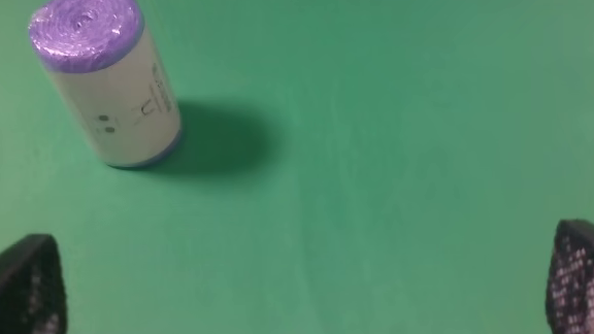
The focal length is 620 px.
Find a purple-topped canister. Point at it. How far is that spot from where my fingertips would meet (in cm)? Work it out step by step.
Where the fingertips would meet: at (301, 259), depth: about 12.0 cm
Purple-topped canister: at (106, 75), depth: about 35.5 cm
Forward = object depth - fingertip depth = 35.5 - 12.0 = 23.5 cm
Right of the fingertips: about -10.2 cm
Down from the fingertips: about -4.4 cm
Total distance = sqrt(forward^2 + right^2 + down^2) = sqrt(23.5^2 + (-10.2)^2 + (-4.4)^2) = 26.0 cm
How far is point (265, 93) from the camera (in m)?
0.47
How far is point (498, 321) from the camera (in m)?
0.35
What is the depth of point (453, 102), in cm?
45.0
